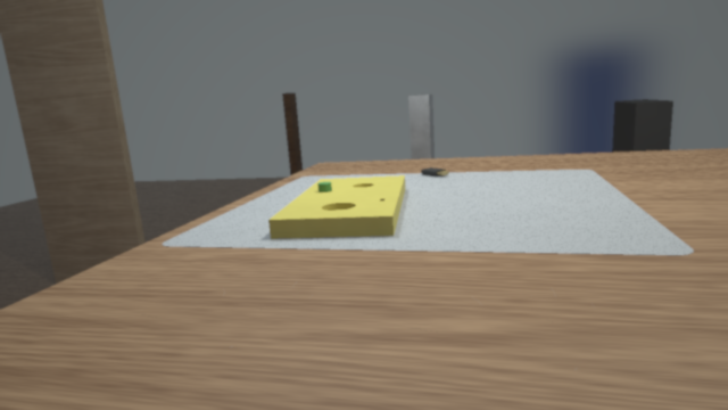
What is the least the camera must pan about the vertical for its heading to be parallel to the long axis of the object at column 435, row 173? 35°
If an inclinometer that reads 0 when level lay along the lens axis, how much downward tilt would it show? 13°
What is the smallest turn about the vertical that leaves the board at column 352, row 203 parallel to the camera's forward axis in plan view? 9°
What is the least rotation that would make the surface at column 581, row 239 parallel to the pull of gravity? 90°
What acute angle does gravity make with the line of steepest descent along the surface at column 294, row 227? 0°
